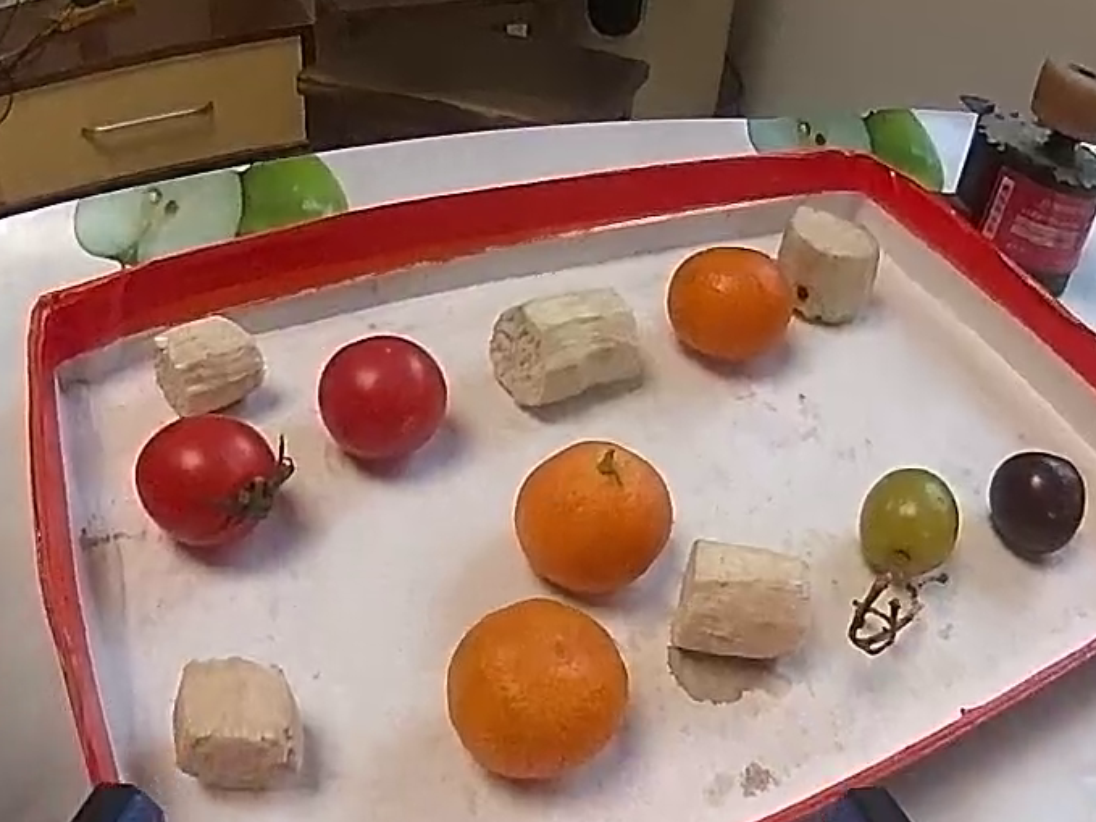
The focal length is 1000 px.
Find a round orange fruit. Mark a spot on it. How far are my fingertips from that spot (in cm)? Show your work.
Where the fingertips would meet: pixel (494, 804), depth ≈ 12.9 cm
Round orange fruit: pixel (723, 296), depth ≈ 27.1 cm
Forward = object depth - fingertip depth = 27.1 - 12.9 = 14.2 cm
Right of the fingertips ≈ 6.6 cm
Down from the fingertips ≈ -10.3 cm
Distance = √(forward² + right² + down²) = √(14.2² + 6.6² + (-10.3)²) = 18.7 cm
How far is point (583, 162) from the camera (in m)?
0.34
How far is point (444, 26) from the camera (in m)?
1.24
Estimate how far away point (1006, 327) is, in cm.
30.0
